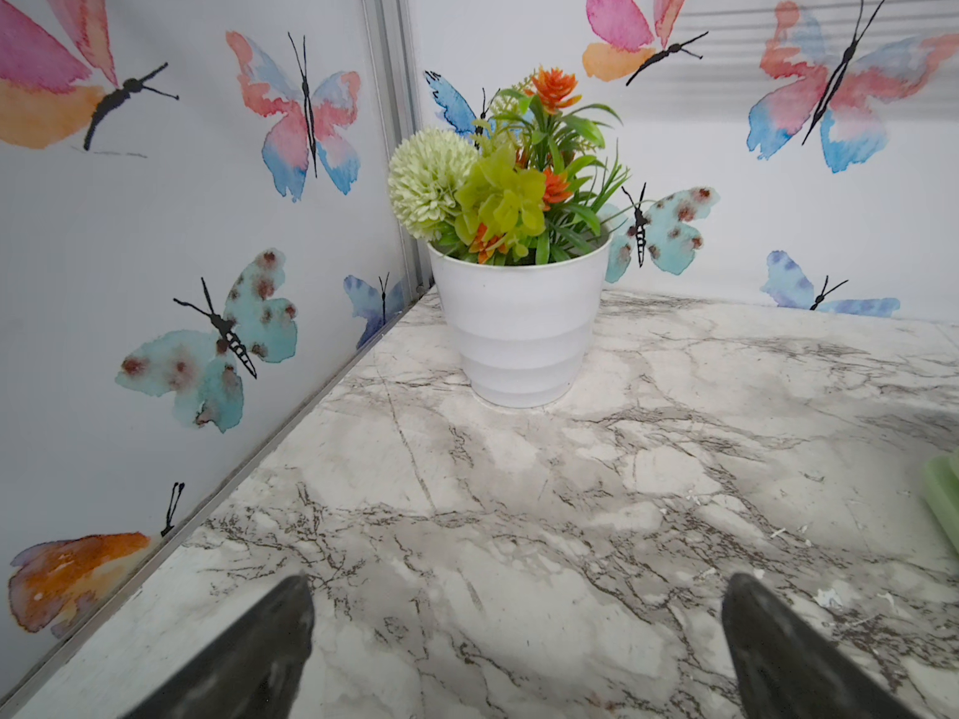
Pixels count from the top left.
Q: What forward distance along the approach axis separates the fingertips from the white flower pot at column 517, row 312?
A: 174 mm forward.
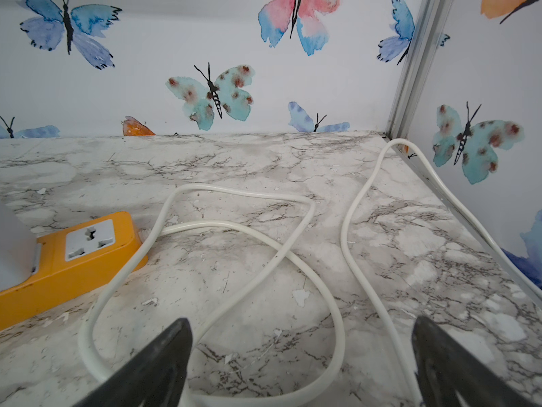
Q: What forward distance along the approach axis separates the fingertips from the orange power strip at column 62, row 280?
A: 70 mm forward.
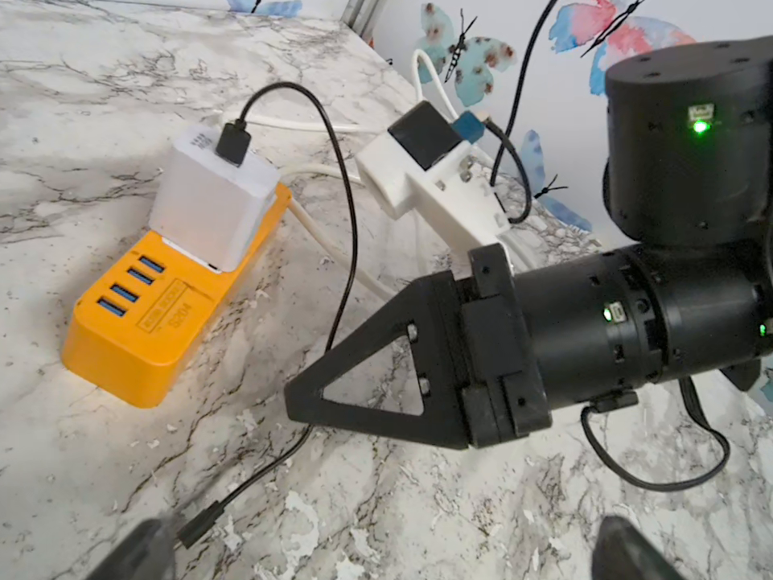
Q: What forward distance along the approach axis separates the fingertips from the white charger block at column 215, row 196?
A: 176 mm forward.
